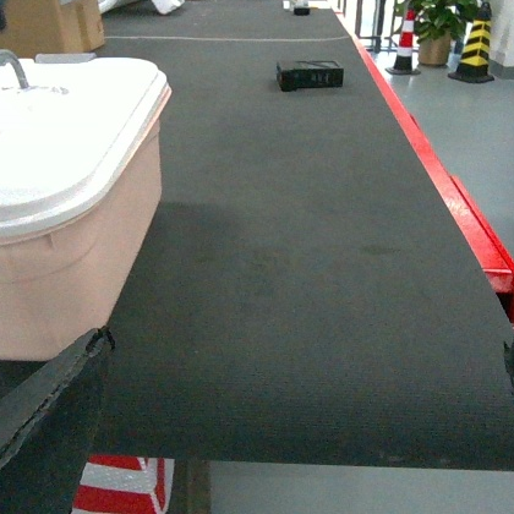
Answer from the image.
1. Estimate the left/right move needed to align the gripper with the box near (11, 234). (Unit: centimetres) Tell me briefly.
That's 15.4 centimeters to the left.
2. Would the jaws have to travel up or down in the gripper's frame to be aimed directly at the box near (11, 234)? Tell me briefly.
Go down.
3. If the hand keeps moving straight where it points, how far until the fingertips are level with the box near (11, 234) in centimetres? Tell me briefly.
It's 16.1 centimeters.
